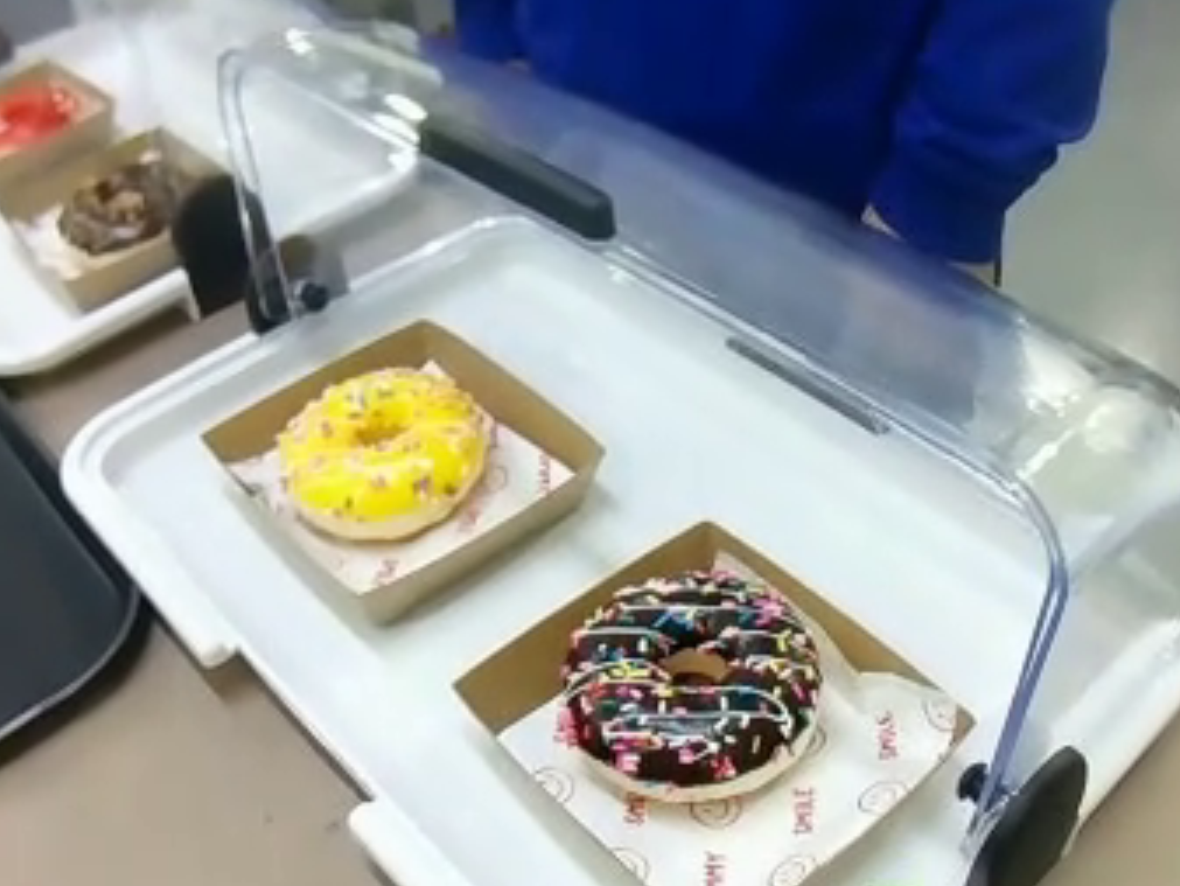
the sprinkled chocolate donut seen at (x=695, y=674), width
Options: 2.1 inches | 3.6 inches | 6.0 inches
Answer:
3.6 inches
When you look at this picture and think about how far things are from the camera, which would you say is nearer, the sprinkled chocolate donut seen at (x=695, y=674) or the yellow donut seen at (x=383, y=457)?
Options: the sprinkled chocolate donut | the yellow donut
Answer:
the sprinkled chocolate donut
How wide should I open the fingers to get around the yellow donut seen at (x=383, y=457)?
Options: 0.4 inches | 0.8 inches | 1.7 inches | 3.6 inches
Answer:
3.6 inches
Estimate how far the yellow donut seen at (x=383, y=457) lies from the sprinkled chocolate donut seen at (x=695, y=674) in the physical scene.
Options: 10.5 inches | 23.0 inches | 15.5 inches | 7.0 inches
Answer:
7.0 inches
